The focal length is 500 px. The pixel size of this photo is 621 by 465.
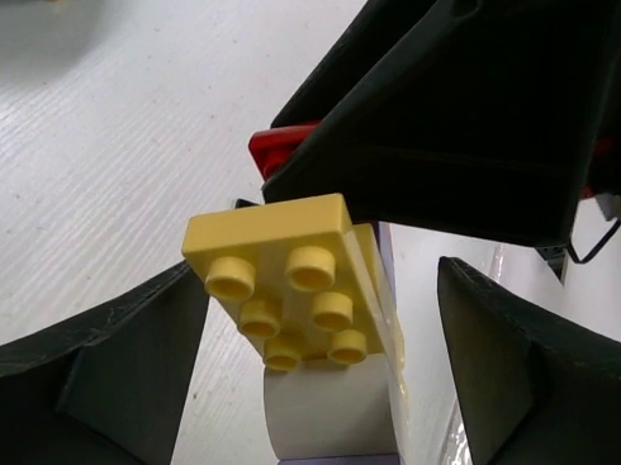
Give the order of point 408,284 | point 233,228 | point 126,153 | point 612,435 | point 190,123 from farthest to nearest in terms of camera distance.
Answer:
point 408,284 > point 190,123 > point 126,153 > point 233,228 > point 612,435

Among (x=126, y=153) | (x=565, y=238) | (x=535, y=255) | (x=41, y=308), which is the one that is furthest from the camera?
(x=535, y=255)

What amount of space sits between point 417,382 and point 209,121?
258 mm

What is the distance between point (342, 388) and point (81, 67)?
250 millimetres

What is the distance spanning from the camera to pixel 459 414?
0.424 meters

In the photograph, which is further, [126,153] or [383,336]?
[126,153]

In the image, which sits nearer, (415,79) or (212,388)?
(415,79)

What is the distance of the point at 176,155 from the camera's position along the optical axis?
0.309 metres

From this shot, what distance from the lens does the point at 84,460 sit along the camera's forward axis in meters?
0.084

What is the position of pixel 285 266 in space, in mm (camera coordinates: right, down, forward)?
(-5, 6, 93)

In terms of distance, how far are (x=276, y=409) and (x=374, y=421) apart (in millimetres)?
24

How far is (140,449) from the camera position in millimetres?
106

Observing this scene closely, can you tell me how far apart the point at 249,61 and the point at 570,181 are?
0.964ft

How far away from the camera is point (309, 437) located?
0.121 m

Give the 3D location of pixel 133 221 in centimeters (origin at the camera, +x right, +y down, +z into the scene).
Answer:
(-9.9, -0.7, 28.5)

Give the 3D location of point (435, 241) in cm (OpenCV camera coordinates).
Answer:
(11.4, 0.8, 44.9)

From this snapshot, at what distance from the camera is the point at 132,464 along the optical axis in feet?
0.336

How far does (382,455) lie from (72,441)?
0.070 metres

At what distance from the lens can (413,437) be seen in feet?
1.273

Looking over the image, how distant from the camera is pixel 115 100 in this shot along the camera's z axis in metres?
0.291

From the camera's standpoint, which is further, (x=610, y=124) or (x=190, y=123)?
(x=190, y=123)

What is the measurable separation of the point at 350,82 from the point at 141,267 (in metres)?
0.188

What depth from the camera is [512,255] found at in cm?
52.0
